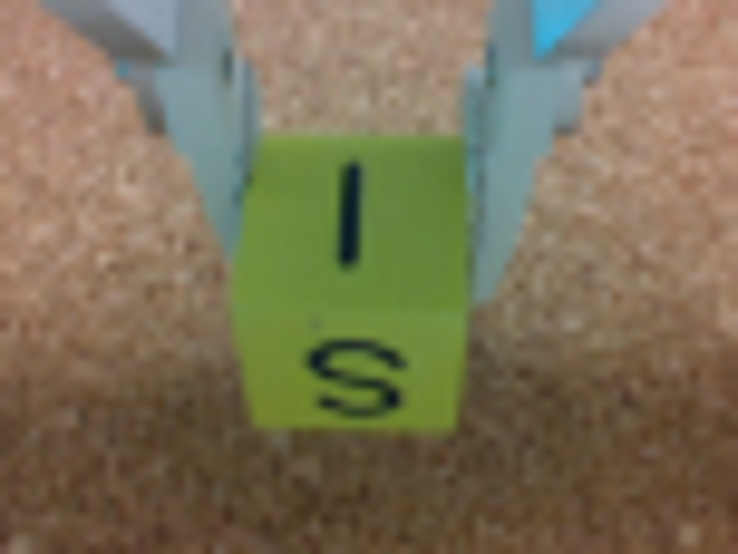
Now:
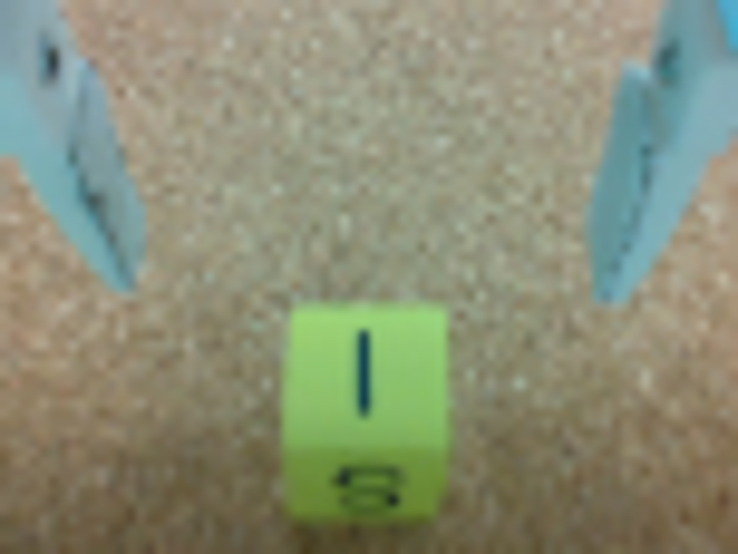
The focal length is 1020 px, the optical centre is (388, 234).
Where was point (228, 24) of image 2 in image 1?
out of view
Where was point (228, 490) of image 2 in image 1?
[213, 436]
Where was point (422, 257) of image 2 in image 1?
hidden
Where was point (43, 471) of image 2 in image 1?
[0, 411]
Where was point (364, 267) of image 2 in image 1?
hidden
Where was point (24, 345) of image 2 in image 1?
out of view
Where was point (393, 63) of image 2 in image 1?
out of view
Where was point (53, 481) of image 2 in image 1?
[10, 422]
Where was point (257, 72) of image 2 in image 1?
out of view
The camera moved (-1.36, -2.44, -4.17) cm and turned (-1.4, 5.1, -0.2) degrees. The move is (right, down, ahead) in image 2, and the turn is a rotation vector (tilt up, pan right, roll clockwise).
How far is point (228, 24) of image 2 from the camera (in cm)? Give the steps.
In image 1: out of view, so can't triangulate
Depth by eye: about 32.5 cm
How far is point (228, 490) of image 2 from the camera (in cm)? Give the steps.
In image 1: (213, 436)
Lens distortion: small
With the camera's turn undone = (213, 436) rotated by (1.4, -5.1, 0.2) degrees = (118, 413)
Disparity in x = 118 - 228 = -110 px
Pixels from centre = 118 - 388 = -270 px
Depth = (focal length * move right - pixels from centre * move ahead) / disparity = (1020 * (-1.36) - (-270) * (-4.17)) / (-110) = (-1387.2 - 1125.9) / (-110) = -2513.1 / (-110) = 22.8 cm
